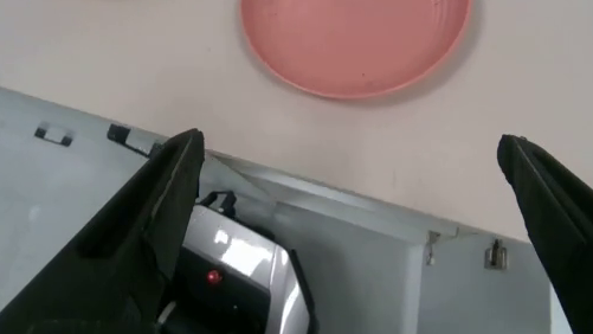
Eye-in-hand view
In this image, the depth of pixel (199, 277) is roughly thirty-eight inches.
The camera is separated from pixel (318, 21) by thirteen inches.
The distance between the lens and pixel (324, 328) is thirty-nine inches.
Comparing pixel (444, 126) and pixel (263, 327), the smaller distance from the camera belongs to pixel (444, 126).
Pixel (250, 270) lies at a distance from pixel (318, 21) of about thirty inches.
